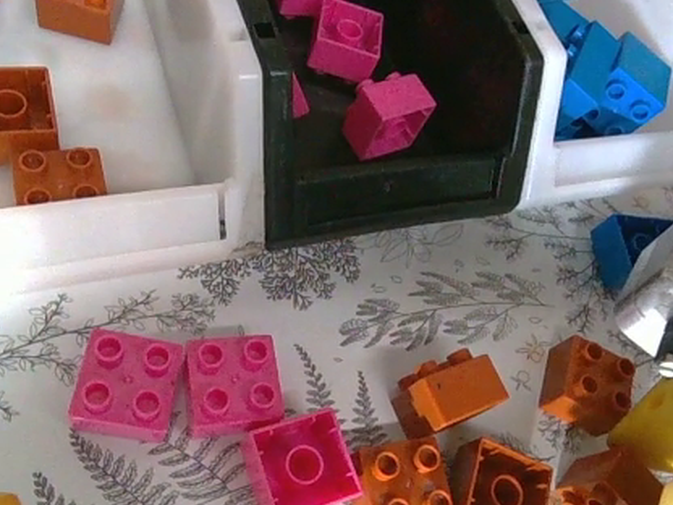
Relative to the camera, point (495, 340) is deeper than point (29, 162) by 52 mm.
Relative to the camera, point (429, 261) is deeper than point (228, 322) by 44 mm.
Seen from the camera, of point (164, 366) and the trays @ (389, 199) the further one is the trays @ (389, 199).
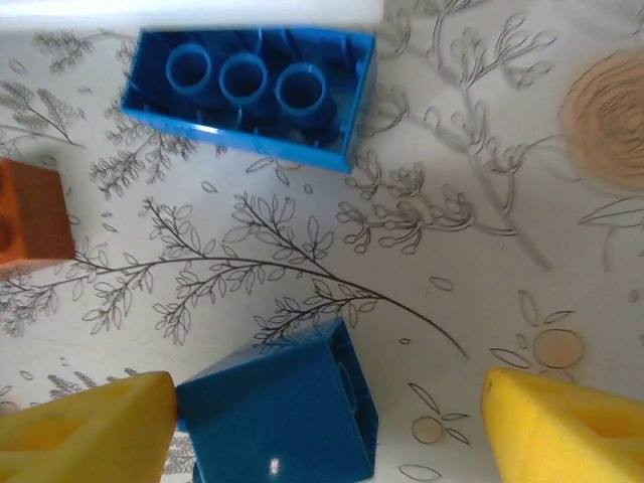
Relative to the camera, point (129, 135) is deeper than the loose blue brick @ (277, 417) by 43 mm.
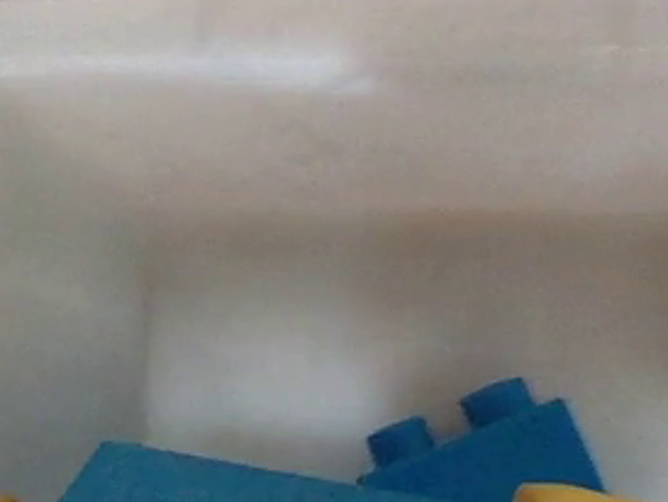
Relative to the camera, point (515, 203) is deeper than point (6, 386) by 52 mm.
